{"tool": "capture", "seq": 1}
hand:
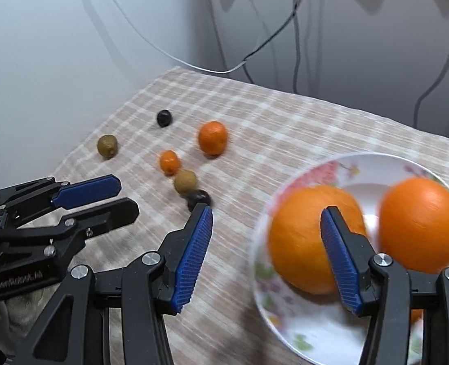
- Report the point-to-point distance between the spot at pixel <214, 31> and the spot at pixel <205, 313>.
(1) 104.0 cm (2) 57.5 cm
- (2) 57.5 cm
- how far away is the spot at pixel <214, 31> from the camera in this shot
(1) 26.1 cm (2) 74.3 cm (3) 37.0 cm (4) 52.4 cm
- (4) 52.4 cm
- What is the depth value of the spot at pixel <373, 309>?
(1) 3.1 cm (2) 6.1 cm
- (2) 6.1 cm
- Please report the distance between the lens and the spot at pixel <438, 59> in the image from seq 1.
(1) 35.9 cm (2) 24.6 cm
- (2) 24.6 cm
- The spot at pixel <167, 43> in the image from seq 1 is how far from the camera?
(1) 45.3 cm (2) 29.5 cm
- (1) 45.3 cm
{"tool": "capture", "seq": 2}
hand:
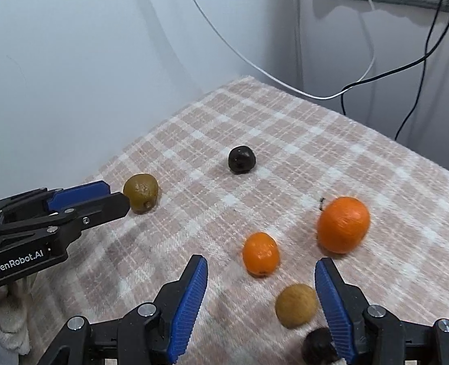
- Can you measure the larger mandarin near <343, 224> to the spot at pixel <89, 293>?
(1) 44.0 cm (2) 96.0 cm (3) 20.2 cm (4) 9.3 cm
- (3) 20.2 cm
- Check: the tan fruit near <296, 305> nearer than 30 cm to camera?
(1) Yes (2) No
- (1) Yes
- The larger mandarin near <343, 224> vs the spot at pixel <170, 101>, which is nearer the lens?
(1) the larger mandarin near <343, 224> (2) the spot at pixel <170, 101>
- (1) the larger mandarin near <343, 224>
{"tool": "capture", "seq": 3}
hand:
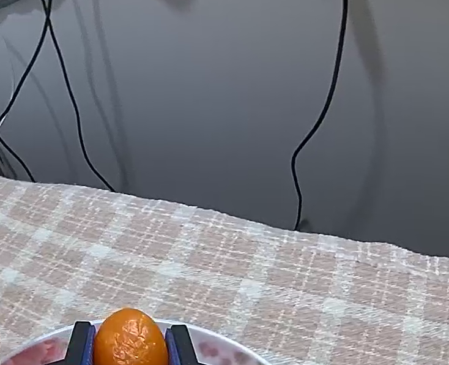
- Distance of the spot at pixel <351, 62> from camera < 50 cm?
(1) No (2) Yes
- (2) Yes
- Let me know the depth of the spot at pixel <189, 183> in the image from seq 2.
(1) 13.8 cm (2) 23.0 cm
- (2) 23.0 cm
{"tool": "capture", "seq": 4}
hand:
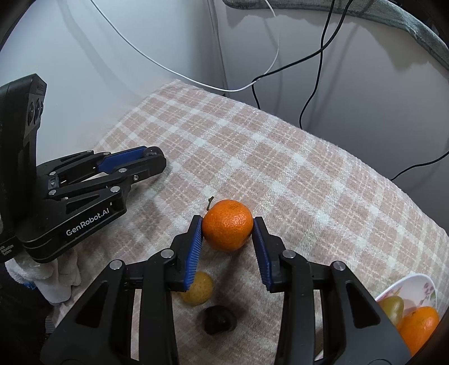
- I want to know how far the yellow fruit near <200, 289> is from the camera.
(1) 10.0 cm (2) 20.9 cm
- (1) 10.0 cm
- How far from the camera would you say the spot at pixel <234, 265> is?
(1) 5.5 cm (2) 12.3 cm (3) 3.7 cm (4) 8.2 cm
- (2) 12.3 cm
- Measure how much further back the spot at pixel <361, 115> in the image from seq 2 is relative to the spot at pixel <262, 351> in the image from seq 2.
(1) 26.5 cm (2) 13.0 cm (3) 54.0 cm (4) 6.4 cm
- (1) 26.5 cm
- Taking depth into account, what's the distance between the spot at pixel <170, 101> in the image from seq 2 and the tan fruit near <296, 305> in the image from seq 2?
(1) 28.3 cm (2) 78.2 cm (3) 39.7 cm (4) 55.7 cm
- (1) 28.3 cm
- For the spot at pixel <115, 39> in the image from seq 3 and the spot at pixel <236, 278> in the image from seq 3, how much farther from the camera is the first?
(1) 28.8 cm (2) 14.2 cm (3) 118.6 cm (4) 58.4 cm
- (2) 14.2 cm
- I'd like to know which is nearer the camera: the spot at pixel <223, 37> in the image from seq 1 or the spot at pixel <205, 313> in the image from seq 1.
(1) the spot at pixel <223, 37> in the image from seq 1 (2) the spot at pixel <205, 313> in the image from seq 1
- (2) the spot at pixel <205, 313> in the image from seq 1
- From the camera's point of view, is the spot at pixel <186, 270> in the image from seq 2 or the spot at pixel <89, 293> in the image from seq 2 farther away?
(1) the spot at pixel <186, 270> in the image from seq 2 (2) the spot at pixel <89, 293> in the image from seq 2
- (2) the spot at pixel <89, 293> in the image from seq 2
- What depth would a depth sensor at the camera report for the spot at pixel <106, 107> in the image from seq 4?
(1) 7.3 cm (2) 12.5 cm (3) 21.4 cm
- (3) 21.4 cm
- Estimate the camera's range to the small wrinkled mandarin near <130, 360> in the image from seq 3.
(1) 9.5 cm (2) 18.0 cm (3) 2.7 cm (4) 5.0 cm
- (1) 9.5 cm
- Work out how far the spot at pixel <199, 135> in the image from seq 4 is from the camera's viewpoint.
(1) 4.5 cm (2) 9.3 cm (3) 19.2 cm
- (3) 19.2 cm
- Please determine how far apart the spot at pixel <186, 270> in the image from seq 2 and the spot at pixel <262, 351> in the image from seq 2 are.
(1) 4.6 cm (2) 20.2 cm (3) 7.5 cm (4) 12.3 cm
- (3) 7.5 cm
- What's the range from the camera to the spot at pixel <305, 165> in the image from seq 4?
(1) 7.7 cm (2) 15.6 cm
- (2) 15.6 cm
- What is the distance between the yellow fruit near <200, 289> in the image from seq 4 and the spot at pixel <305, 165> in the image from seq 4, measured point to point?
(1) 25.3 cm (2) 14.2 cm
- (2) 14.2 cm
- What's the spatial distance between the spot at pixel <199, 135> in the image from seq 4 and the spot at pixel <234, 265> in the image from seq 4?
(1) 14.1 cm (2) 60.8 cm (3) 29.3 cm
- (1) 14.1 cm
